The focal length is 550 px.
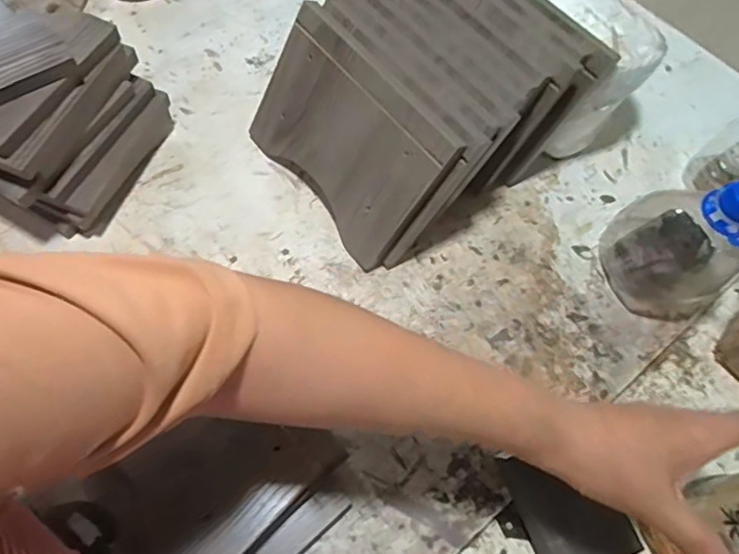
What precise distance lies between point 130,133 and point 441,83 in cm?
29.3

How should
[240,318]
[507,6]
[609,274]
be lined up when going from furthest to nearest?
[609,274]
[507,6]
[240,318]

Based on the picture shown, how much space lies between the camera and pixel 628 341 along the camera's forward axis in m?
0.514

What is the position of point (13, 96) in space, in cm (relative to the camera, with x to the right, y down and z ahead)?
(-28.0, -14.2, 40.3)

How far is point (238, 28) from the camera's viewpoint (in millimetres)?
624

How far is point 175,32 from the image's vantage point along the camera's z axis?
0.615 meters

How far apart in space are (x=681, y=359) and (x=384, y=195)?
312 mm

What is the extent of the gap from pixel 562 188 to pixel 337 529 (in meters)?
0.386

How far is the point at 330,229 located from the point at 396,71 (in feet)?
0.522

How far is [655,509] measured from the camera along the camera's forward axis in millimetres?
322

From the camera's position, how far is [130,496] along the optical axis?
1.217 ft

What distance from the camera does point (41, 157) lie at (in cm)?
41.6

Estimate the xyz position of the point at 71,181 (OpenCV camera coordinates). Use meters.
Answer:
(-0.261, -0.084, 0.456)

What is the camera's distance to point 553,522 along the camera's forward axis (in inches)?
16.95

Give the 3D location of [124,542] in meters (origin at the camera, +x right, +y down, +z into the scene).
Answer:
(-0.169, 0.182, 0.370)

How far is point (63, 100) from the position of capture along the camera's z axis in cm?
42.4

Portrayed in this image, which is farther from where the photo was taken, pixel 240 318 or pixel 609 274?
pixel 609 274

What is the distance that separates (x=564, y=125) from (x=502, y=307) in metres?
0.179

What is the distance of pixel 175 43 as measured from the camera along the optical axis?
1.996 ft

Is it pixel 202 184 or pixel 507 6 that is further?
pixel 202 184

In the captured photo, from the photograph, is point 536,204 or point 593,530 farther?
point 536,204

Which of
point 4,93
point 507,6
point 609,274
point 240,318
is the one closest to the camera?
point 240,318

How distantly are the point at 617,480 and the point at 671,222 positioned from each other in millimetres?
258
